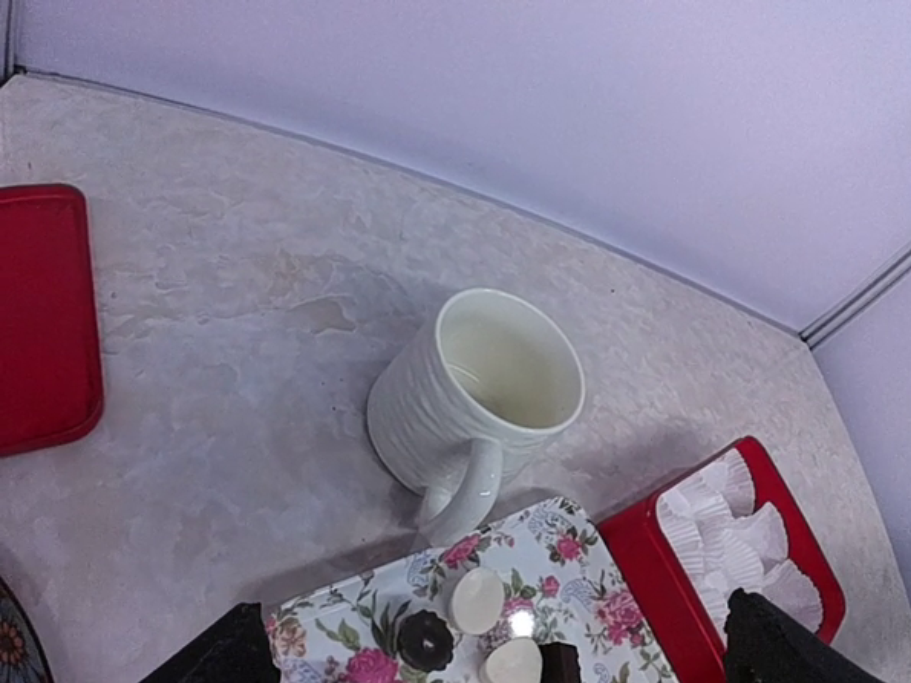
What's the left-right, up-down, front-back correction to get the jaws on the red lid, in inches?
left by 10, then up by 1, then forward by 6
